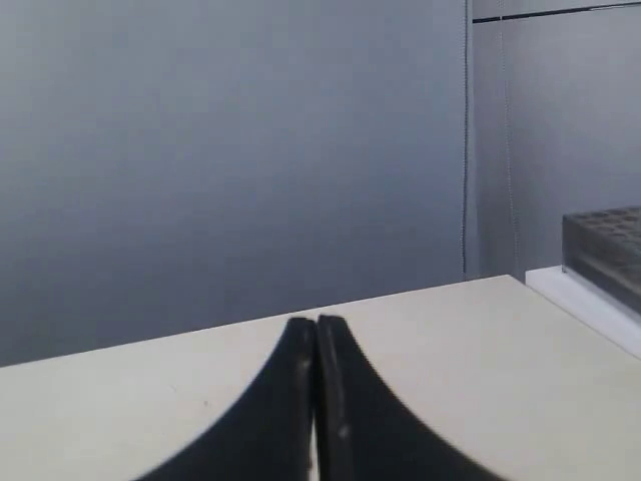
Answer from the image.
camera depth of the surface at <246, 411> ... 0.076 m.
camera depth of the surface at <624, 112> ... 0.812 m.
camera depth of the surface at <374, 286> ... 0.965 m.
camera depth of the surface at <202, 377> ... 0.568 m.
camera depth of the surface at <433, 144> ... 0.900 m.
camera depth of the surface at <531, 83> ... 0.866 m.
